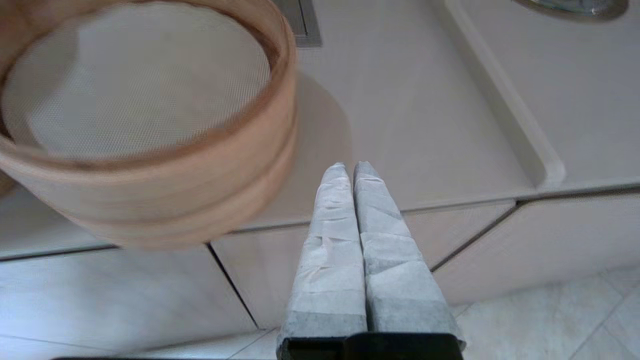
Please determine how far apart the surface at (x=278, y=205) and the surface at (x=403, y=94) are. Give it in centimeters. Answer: 25.1 cm
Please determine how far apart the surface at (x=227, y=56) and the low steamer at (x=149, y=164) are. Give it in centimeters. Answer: 17.3 cm
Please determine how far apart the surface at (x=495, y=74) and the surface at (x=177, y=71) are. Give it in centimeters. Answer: 42.7 cm
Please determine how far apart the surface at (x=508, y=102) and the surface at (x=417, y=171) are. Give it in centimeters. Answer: 17.0 cm
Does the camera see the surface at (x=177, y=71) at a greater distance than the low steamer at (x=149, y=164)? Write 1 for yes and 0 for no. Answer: 1
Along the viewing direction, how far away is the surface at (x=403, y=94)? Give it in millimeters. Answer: Roughly 474 mm.
